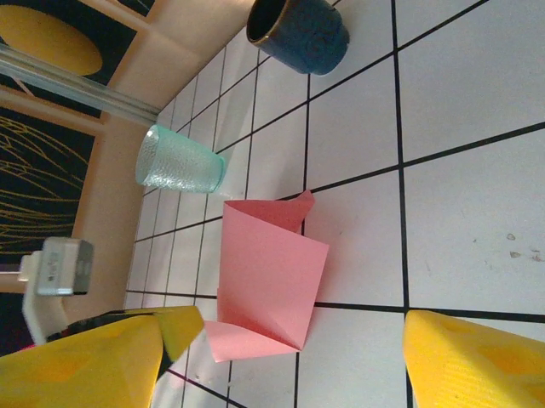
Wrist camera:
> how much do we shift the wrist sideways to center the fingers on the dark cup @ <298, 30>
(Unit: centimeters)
right 1.9 centimeters
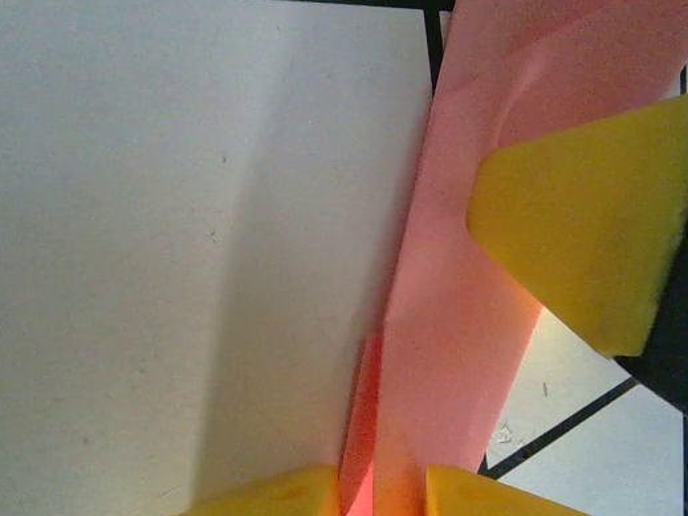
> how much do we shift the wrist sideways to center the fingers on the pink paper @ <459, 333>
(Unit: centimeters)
right 1.6 centimeters
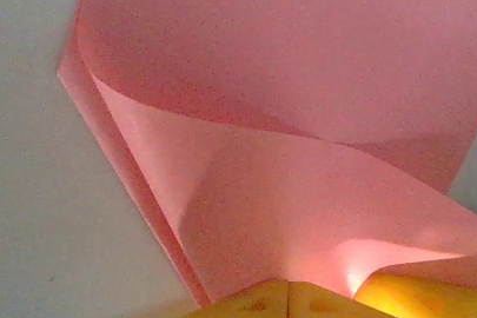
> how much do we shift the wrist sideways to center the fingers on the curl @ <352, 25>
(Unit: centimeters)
right 1.2 centimeters
